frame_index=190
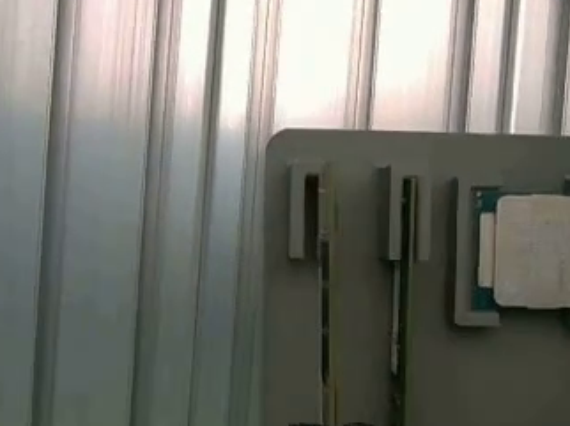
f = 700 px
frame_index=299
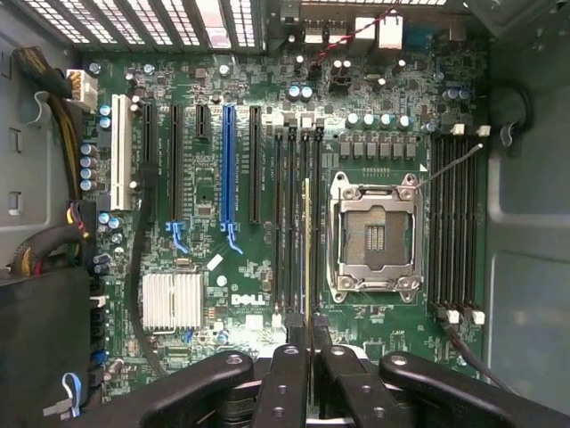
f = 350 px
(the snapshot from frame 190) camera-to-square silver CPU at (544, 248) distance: 26.1 centimeters
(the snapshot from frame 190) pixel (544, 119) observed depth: 28.5 centimeters
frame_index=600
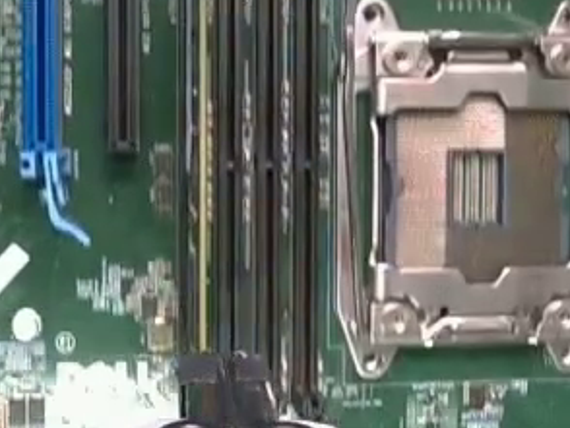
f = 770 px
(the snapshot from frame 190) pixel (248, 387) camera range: 27.7 centimeters
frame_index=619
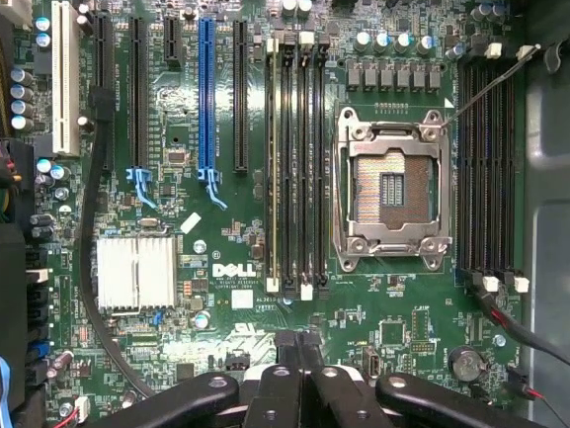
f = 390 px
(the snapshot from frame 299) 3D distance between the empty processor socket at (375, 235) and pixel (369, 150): 6.8 centimeters
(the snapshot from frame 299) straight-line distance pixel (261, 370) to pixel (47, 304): 17.2 centimeters
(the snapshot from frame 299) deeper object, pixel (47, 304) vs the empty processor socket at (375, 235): the empty processor socket at (375, 235)
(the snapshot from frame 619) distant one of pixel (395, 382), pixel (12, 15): pixel (12, 15)
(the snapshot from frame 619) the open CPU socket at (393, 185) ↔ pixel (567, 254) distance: 10.8 centimeters
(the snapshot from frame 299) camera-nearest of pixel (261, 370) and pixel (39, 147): pixel (261, 370)
